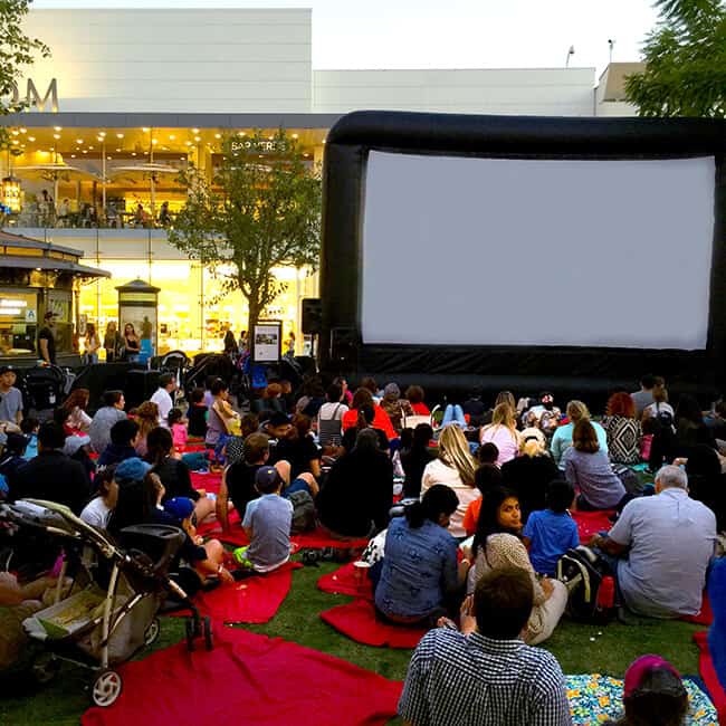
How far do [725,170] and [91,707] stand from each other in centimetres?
1415

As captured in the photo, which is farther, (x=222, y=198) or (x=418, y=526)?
(x=222, y=198)

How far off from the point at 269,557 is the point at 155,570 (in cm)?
187

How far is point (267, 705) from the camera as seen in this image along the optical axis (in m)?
4.02

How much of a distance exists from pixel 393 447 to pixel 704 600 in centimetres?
452

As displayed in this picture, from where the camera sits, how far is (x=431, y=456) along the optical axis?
768 centimetres

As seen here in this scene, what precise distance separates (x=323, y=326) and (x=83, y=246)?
18656 millimetres

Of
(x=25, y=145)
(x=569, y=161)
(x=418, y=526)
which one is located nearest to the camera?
(x=418, y=526)

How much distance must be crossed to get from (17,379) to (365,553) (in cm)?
1069

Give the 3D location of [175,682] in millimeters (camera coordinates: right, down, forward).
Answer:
(-963, 1647, 4199)

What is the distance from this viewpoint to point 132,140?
31266 millimetres

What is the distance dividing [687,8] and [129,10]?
23685 mm

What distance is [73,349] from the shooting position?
22.7 metres

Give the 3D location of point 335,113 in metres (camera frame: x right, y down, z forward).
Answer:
(-1.05, -9.53, 31.16)

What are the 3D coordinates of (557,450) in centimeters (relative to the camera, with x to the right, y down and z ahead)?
(210, 94, 879)

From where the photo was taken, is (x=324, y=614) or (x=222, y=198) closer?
(x=324, y=614)

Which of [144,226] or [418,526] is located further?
[144,226]

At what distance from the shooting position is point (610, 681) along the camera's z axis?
13.9ft

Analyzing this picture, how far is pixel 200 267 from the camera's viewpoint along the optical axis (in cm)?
2967

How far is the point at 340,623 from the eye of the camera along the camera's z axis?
504 centimetres

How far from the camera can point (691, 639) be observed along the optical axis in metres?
4.86

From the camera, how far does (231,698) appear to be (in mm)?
4070

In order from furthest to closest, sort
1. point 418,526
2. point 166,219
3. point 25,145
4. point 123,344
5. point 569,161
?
point 25,145
point 166,219
point 123,344
point 569,161
point 418,526
